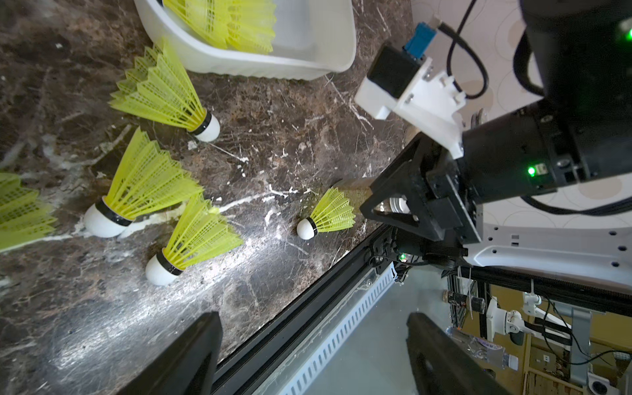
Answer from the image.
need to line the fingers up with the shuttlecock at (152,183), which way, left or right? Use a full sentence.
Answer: To bring the tool in line with the shuttlecock at (152,183), nudge it left.
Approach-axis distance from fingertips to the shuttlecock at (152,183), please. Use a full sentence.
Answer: Along where the gripper points, the separation between its tips and the shuttlecock at (152,183) is 0.087 m.
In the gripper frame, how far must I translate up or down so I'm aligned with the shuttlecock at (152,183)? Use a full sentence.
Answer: In the end effector's frame, the vertical correction needed to align with the shuttlecock at (152,183) is 0.023 m up.
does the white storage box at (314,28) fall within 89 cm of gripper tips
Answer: yes
